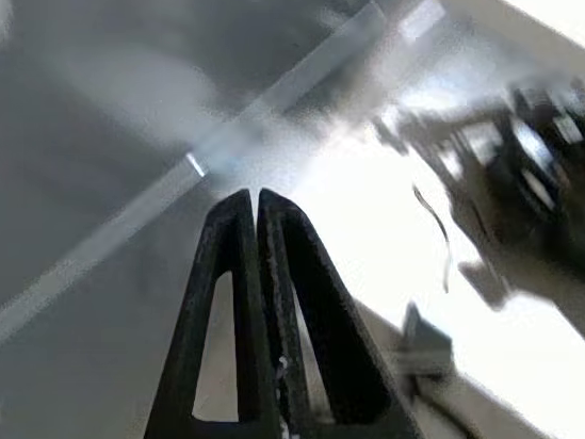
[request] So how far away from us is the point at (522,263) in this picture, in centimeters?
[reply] 172.9
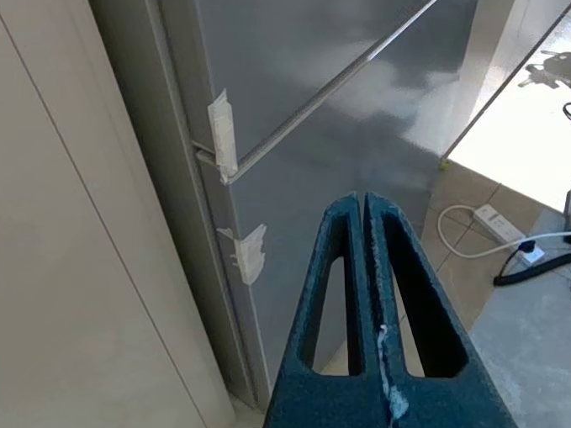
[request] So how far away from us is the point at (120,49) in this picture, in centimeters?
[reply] 43.5
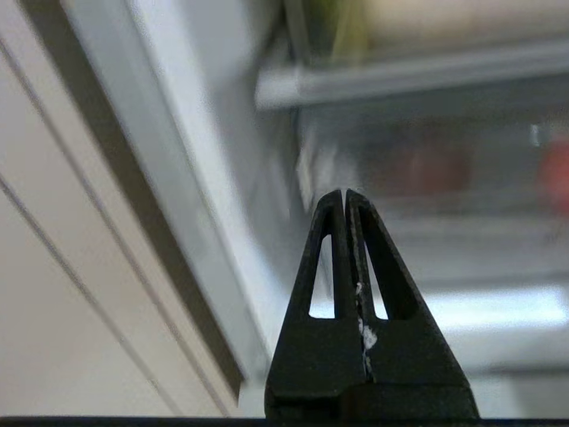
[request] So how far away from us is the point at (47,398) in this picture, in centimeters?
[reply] 27.3
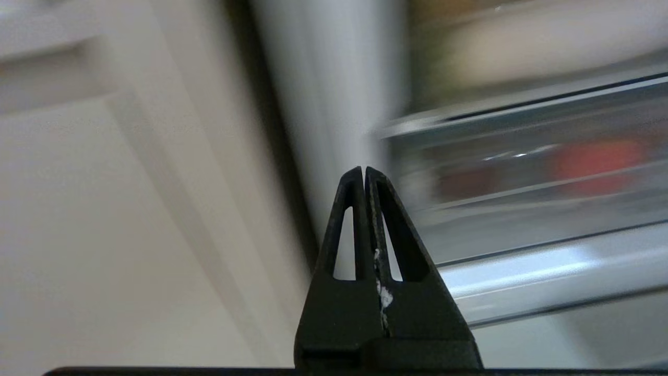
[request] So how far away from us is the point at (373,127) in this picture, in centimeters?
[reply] 25.7
